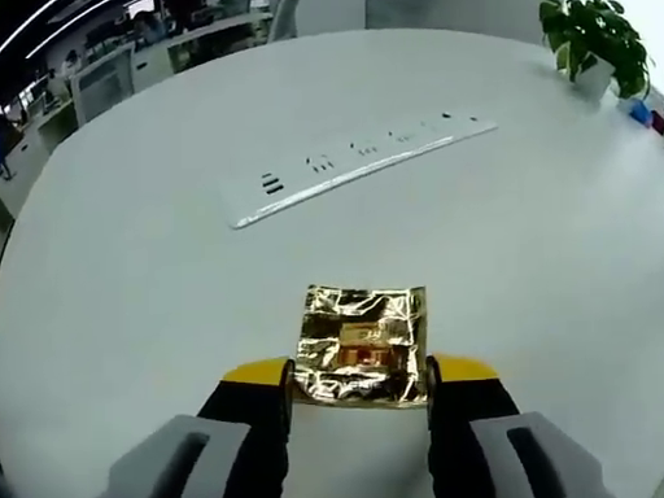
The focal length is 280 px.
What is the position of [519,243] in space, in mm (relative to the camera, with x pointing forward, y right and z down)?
(156, 127, -2)

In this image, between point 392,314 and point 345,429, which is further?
point 392,314

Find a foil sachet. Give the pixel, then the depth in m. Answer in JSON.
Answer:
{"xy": [362, 346], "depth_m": 0.128}

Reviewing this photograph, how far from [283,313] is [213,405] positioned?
2.95 inches

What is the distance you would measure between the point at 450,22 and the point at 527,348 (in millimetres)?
2842

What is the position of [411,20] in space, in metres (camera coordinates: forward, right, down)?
(2.019, 0.793, -2.360)

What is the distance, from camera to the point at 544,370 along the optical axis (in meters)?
0.106

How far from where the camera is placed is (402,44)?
0.480 m

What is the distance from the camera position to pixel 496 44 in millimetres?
613

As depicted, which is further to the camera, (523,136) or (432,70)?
(432,70)

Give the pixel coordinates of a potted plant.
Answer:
(594,34)

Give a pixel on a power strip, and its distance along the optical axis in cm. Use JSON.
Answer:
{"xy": [354, 161], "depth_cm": 21.4}

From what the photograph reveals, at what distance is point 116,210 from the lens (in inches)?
8.15

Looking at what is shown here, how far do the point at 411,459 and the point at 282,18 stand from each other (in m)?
1.685

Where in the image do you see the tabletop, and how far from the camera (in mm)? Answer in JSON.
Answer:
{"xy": [121, 261], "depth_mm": 171}

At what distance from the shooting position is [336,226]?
0.575ft

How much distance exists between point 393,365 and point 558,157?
284mm

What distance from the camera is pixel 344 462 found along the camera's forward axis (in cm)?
9.6

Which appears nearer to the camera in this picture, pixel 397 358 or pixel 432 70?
pixel 397 358

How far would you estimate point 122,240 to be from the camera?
18.3 cm

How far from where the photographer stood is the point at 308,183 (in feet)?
0.660
